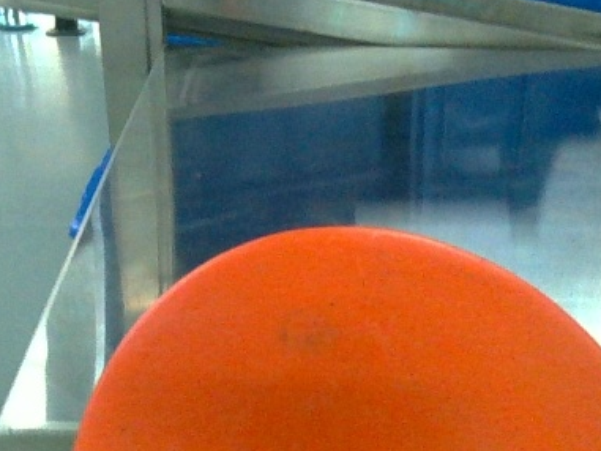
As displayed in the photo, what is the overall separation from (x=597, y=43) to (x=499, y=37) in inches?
5.03

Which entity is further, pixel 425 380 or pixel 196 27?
pixel 196 27

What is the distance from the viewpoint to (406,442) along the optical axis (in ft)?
0.203

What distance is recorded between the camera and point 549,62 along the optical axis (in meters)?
0.695

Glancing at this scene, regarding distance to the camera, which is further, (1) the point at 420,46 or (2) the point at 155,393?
(1) the point at 420,46

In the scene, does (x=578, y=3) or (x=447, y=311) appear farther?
(x=578, y=3)

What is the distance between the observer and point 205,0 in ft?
2.210

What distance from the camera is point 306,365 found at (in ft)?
0.215

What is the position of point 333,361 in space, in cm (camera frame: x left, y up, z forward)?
(-0.3, -1.4, 6.6)

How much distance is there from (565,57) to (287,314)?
73.8 centimetres

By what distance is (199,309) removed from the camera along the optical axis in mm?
70

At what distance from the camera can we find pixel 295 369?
0.065 m

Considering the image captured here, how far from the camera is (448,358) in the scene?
66 millimetres

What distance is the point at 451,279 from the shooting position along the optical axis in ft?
0.237

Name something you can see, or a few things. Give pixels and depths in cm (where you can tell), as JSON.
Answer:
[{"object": "steel post", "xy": [136, 117]}, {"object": "round orange disc", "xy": [379, 447], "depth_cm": 6.2}]

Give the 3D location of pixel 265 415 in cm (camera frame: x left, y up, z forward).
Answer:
(0.4, -1.9, 6.3)
